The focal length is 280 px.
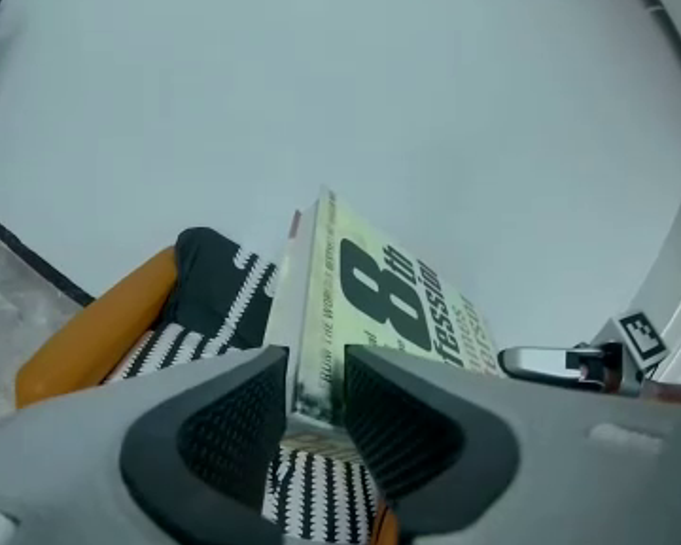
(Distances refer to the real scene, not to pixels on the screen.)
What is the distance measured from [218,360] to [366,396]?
53 mm

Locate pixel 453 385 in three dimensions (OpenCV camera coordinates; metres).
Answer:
(0.033, 0.034, 0.082)

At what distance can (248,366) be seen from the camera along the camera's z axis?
0.308 feet

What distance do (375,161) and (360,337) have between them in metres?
0.218

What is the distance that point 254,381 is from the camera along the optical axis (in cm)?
9.0

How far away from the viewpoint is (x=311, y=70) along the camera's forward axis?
0.794 feet

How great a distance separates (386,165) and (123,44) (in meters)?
0.294

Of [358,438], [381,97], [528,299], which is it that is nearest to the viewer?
[358,438]

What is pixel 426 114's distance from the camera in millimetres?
291

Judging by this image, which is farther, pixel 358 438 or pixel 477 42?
pixel 477 42

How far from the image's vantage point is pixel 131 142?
20.1cm

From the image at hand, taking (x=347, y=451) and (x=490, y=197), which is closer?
(x=347, y=451)

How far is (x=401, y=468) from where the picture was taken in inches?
3.39

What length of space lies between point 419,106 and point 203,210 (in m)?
0.262

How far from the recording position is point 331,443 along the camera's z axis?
12.2 centimetres

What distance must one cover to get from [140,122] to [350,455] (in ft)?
0.966

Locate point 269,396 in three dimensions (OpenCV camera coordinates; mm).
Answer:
(-24, 44, 99)

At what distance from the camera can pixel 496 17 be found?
0.277 metres

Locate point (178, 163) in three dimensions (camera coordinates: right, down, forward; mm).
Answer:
(-150, -95, 226)

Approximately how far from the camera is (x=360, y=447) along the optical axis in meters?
0.110

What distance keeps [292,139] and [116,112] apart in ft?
0.560

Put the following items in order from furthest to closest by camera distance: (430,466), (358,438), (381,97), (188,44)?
(381,97) → (188,44) → (358,438) → (430,466)

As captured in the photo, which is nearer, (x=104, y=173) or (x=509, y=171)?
(x=104, y=173)
